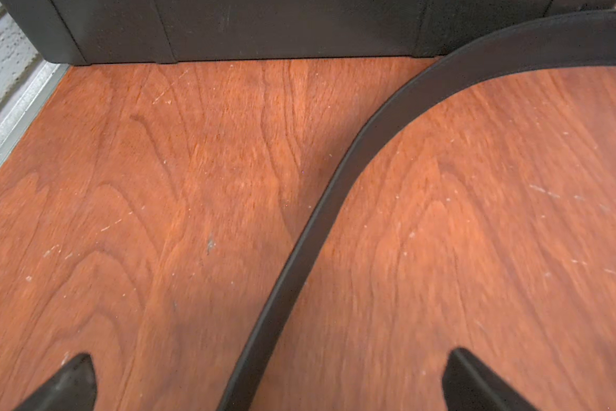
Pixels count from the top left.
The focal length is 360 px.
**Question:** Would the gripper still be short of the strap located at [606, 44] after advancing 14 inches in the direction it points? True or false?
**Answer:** False.

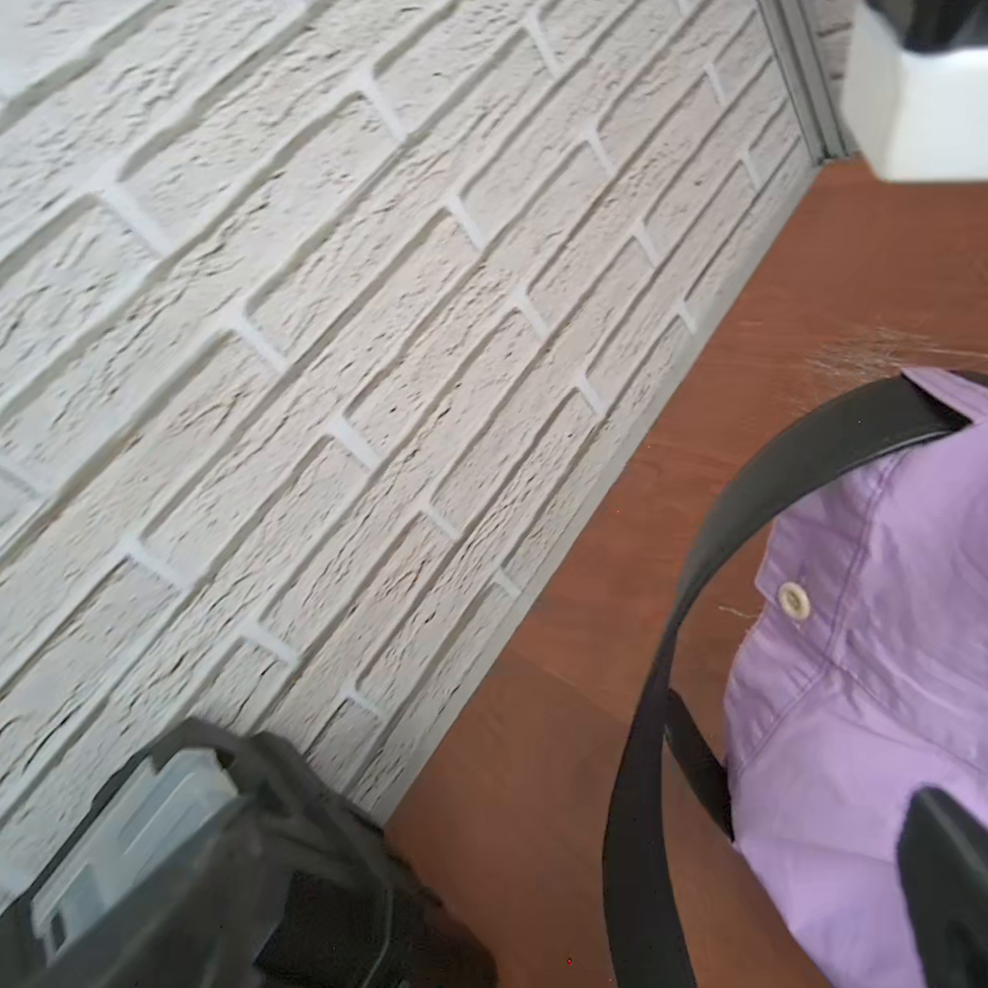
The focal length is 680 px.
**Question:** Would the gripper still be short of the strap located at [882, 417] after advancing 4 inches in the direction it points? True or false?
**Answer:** True.

